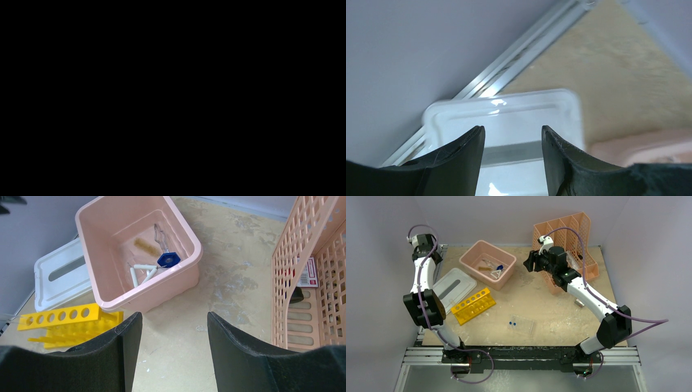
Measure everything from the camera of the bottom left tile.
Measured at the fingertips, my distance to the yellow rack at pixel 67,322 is 13 inches.
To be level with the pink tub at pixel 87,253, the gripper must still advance 9 inches.
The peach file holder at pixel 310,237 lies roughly 8 inches from the fingertips.
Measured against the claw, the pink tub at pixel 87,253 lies left.
